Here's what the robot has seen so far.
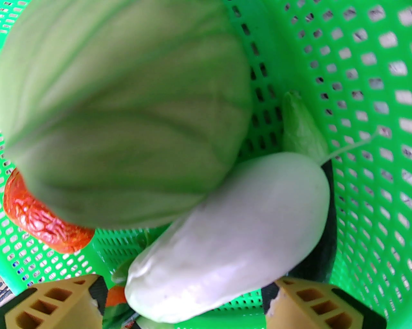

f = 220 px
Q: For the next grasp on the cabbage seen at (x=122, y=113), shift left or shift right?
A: left
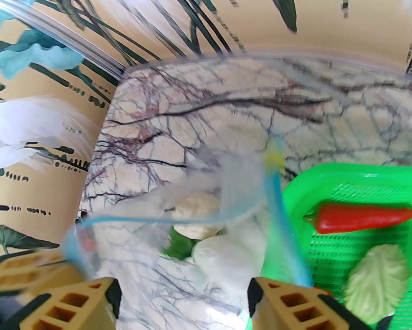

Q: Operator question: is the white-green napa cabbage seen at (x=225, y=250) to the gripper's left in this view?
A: no
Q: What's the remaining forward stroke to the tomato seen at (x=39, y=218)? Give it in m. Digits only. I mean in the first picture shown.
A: 0.014
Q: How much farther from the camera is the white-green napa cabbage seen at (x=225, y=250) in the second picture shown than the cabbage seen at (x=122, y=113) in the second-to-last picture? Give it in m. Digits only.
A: 0.231
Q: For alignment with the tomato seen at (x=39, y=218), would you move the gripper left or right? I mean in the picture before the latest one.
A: left
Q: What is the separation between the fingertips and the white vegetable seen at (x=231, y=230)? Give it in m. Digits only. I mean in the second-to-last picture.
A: 0.035
